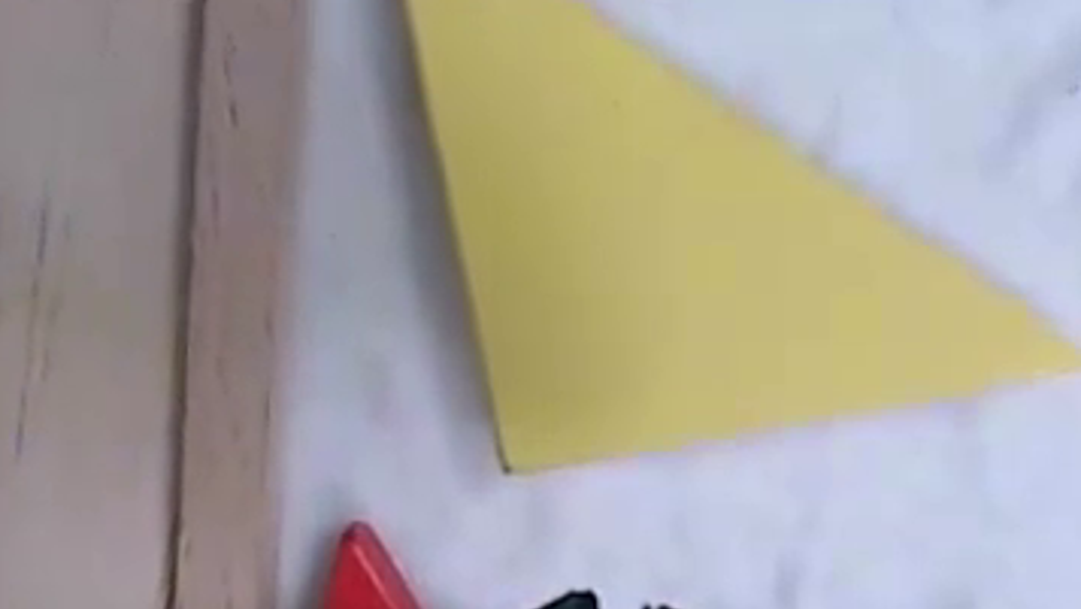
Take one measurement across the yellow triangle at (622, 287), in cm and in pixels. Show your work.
Physical size ≈ 4.9 cm
Endpoints: (502, 464), (743, 111)
Size in the image = √((743 - 502)² + (464 - 111)²) = 427 px
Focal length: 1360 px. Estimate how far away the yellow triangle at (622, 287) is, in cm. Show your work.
Distance from the camera = focal length × physical size / size in the image = 1360 × 4.9 / 427 = 15.6 cm
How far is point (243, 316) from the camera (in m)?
0.160
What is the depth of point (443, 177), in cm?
16.1
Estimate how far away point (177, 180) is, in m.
0.164
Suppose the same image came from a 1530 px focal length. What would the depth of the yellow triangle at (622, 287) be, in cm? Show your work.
Distance from the camera = focal length × physical size / size in the image = 1530 × 4.9 / 427 = 17.6 cm
